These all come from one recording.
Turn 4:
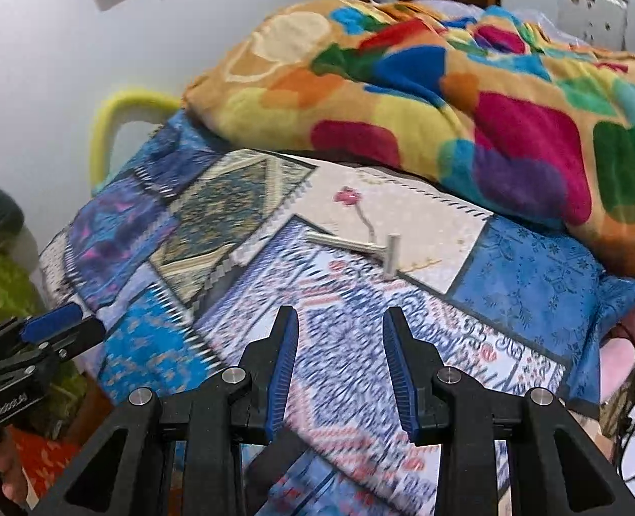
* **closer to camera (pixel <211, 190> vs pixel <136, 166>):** pixel <211, 190>
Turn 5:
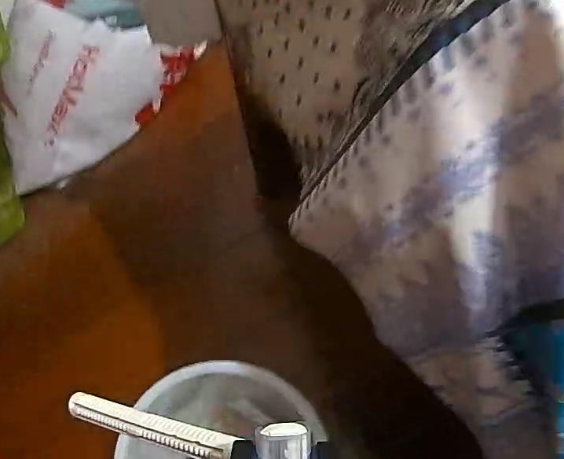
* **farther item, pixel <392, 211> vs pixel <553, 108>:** pixel <392, 211>
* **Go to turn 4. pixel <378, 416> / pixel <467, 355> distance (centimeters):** 8.7
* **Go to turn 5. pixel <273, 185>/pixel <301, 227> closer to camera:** pixel <301, 227>
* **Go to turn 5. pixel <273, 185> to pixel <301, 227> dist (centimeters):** 39.1
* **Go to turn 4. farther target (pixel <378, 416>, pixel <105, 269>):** pixel <105, 269>
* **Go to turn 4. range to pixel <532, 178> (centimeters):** 27.4
